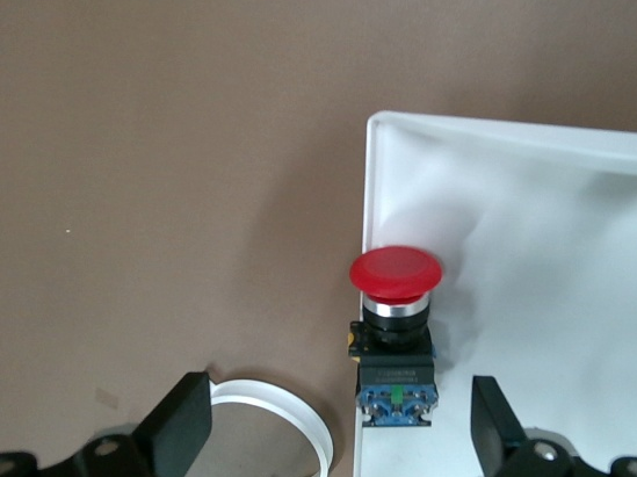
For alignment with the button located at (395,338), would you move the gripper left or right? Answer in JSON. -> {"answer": "right"}
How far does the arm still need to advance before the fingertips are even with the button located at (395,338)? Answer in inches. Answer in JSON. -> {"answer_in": 1.2}
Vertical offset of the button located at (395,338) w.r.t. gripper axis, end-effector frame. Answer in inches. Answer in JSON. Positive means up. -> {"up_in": 0.3}
